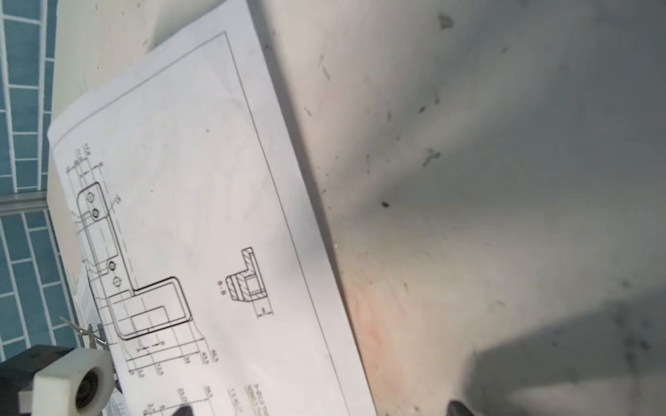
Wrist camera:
Of the spot at pixel (394, 266) and the drawing sheet at (224, 238), the one sitting further away is the drawing sheet at (224, 238).
Of the spot at pixel (13, 100) and the spot at pixel (403, 219), the one sitting further away is the spot at pixel (13, 100).
Of the spot at pixel (626, 135) and the spot at pixel (409, 356), the one sitting further away is the spot at pixel (409, 356).
The spot at pixel (447, 126) sits 9 centimetres from the camera.
The distance from the camera to the spot at pixel (509, 0) comes out to 8 centimetres.
